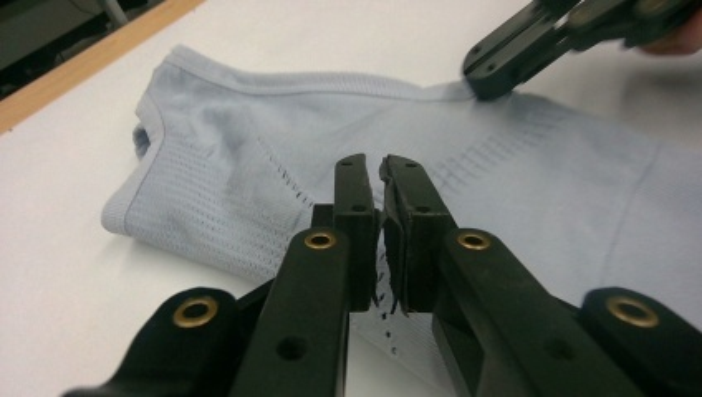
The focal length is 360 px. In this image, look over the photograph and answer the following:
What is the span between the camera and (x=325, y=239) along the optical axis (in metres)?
0.078

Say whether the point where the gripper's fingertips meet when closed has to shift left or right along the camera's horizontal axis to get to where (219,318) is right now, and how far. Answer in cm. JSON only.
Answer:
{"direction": "left", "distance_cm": 2.6}

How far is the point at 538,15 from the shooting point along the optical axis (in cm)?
16.3

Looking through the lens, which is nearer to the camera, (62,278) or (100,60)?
(62,278)

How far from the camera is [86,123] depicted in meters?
0.267

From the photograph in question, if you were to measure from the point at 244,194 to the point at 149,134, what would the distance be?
0.082 m

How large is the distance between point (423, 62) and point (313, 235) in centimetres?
23.4

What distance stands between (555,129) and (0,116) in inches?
17.28

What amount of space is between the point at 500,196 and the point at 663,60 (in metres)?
0.197

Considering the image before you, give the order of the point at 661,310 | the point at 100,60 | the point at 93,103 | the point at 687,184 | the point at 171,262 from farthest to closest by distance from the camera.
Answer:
the point at 100,60 → the point at 93,103 → the point at 171,262 → the point at 687,184 → the point at 661,310

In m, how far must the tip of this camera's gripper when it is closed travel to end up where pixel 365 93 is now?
0.096

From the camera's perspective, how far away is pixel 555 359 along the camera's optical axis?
49 millimetres

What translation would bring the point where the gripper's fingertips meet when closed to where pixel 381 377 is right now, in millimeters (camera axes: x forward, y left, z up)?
(34, -7, -75)

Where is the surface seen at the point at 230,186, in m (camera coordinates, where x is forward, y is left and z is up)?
(0.173, 0.058, 0.006)

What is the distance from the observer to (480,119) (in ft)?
0.576

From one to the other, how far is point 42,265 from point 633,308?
9.88 inches

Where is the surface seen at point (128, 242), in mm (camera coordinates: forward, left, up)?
(195, 122, -24)

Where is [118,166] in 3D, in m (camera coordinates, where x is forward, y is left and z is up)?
(0.235, 0.153, 0.021)

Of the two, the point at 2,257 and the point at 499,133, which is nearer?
the point at 499,133

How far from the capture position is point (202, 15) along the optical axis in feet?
1.190

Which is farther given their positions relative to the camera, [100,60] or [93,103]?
[100,60]

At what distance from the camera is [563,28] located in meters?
0.151

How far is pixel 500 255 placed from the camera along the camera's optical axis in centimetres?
7.1

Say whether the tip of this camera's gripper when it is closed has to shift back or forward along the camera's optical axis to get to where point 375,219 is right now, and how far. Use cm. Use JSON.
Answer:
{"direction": "back", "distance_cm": 2.2}

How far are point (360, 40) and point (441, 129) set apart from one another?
0.547ft

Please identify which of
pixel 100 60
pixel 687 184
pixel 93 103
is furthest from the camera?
pixel 100 60

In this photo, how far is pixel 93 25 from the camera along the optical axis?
146.2 cm
